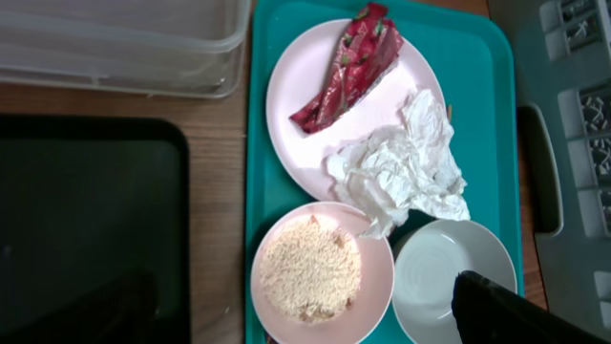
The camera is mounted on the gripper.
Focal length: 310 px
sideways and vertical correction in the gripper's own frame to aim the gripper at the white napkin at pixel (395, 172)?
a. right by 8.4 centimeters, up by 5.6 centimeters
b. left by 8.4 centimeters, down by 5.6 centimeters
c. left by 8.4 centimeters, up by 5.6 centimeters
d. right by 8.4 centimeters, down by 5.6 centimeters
d.
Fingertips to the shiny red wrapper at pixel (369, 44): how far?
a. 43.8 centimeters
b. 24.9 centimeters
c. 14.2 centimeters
b.
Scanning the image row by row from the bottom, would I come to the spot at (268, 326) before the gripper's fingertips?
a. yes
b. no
a.
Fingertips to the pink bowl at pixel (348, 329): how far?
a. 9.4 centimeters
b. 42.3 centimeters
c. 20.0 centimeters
c.
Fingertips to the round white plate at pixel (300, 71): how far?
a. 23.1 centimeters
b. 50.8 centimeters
a.
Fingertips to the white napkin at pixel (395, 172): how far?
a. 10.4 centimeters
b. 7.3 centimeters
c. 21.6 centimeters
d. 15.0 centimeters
c.
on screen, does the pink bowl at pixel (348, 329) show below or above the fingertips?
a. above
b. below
b.
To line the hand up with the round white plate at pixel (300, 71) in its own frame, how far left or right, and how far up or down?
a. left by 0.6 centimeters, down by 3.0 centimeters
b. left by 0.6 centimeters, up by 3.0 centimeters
b.
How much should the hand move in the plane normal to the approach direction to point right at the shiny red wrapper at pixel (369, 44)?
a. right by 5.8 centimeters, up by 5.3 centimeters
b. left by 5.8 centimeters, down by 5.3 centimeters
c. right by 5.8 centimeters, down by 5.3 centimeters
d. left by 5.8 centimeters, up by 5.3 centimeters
a.
